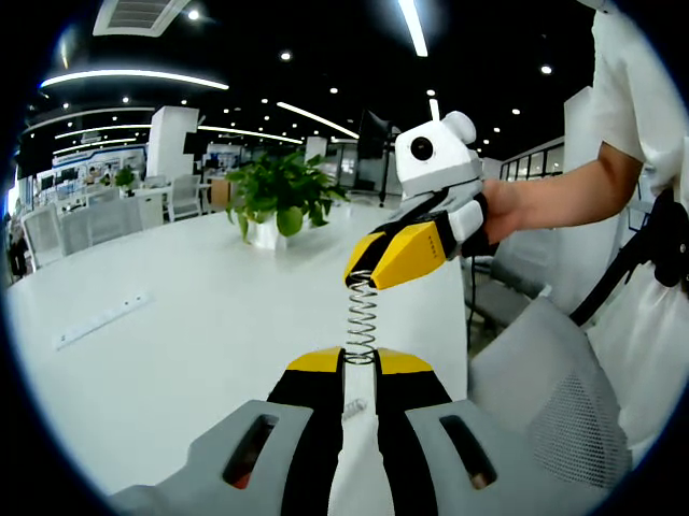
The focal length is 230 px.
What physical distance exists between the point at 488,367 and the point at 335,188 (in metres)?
0.590

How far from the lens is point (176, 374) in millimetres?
202

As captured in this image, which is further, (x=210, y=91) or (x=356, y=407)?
(x=210, y=91)

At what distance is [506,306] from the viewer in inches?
43.99

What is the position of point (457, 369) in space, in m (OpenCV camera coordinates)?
(0.162, 0.183, 0.296)

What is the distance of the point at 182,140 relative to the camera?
12.962ft

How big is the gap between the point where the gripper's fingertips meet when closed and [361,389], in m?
0.185

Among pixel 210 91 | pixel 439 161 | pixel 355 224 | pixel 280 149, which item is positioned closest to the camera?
pixel 439 161

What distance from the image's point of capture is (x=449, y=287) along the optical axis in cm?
57.1

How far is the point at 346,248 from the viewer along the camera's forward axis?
0.763 meters

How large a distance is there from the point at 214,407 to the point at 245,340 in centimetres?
13.2

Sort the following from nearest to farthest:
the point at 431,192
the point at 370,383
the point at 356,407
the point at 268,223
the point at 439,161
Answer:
1. the point at 439,161
2. the point at 431,192
3. the point at 356,407
4. the point at 370,383
5. the point at 268,223

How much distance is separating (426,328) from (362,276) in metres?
0.329

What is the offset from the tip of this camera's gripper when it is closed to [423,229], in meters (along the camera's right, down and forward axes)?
(0.036, -0.071, 0.008)

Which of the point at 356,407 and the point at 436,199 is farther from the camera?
the point at 356,407

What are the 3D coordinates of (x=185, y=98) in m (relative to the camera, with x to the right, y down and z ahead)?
(-3.987, -3.672, 3.349)

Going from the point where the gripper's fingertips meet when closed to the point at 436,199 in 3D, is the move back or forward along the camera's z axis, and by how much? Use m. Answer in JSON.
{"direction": "forward", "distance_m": 0.076}

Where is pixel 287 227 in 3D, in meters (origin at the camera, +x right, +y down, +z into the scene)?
(-0.177, -0.068, 0.600)

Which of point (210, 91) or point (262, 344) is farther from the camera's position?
point (210, 91)

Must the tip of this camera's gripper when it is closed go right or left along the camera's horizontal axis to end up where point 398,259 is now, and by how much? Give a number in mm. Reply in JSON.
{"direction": "right", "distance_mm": 20}

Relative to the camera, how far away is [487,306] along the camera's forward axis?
3.641 ft

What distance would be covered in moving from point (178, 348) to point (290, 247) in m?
0.491

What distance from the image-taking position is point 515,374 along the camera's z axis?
0.205m

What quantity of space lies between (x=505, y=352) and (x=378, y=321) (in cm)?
23.1

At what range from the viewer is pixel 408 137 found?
0.187 metres

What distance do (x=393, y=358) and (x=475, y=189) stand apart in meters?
0.141

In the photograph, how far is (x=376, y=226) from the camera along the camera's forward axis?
1149mm
